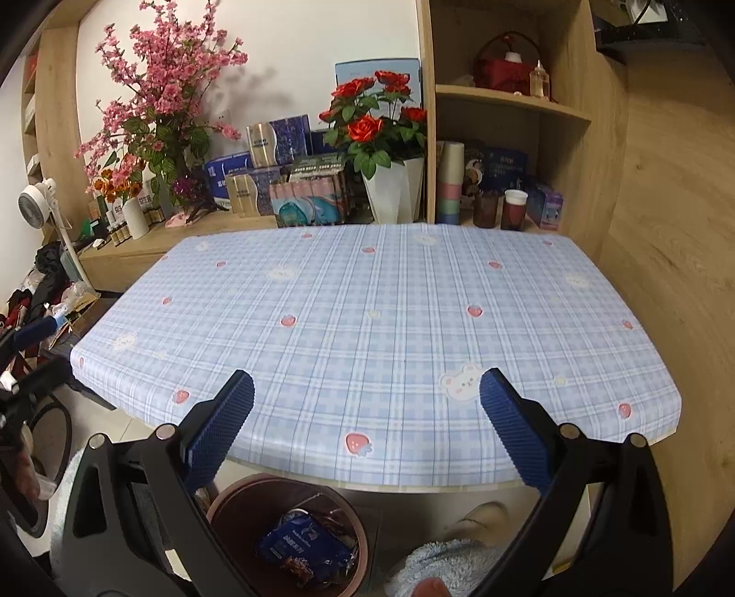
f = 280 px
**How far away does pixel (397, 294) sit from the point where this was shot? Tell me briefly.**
The estimated depth of pixel (397, 294) from the camera is 47.8 centimeters.

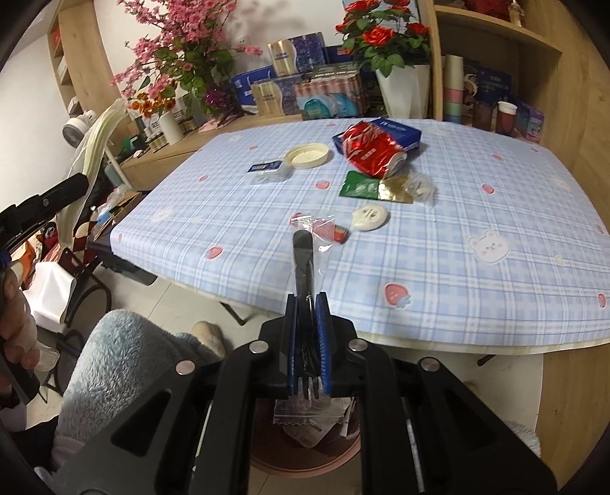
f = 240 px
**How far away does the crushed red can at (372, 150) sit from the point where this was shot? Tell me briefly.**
The estimated depth of the crushed red can at (372, 150) from the camera is 35.7 centimeters.

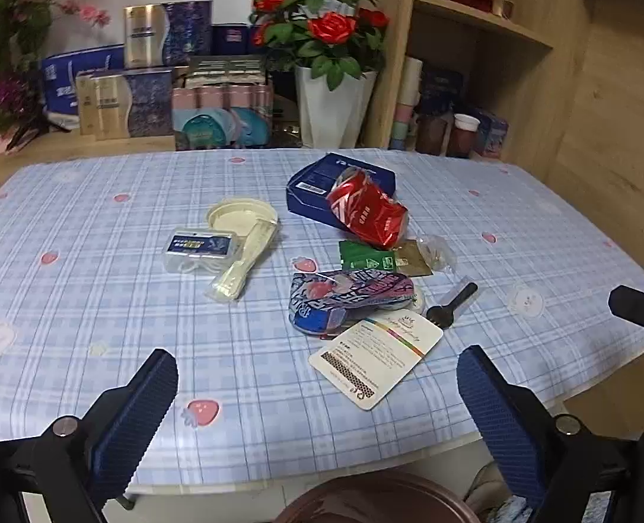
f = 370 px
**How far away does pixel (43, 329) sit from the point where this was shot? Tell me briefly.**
The estimated depth of pixel (43, 329) from the camera is 28.2 centimeters.

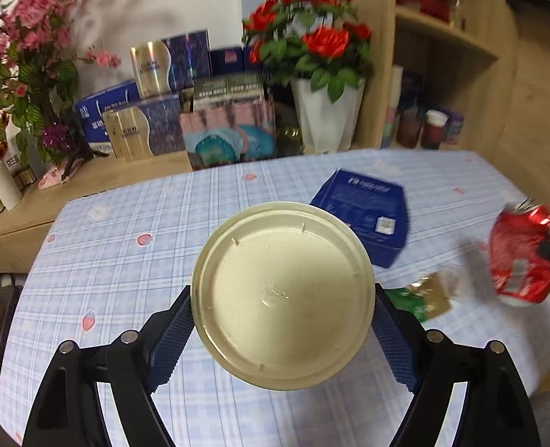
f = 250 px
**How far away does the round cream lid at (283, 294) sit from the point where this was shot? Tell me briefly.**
The estimated depth of the round cream lid at (283, 294) from the camera is 12.4 centimeters.

